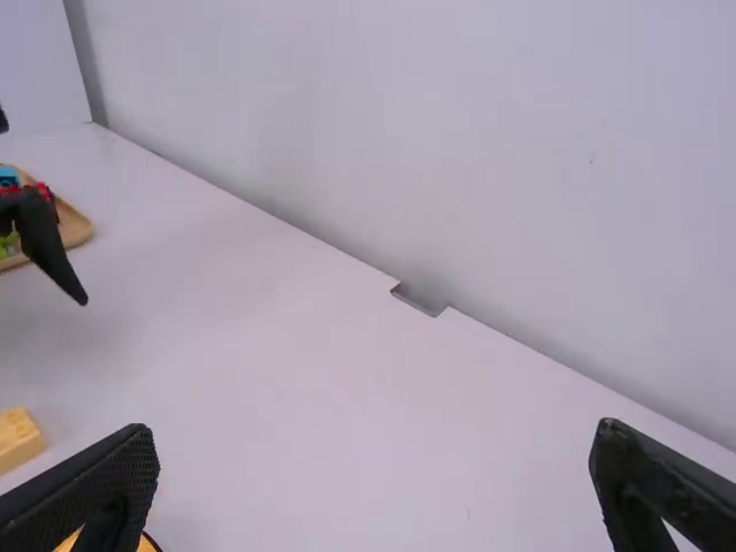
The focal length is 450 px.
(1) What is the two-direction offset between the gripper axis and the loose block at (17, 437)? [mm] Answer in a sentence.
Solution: Aligning the claw with the loose block at (17, 437) in the gripper's frame takes 247 mm left and 162 mm down.
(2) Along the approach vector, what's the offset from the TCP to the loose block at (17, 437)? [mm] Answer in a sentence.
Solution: Projected onto the approach axis, the distance from the fingertips to the loose block at (17, 437) comes to 162 mm.
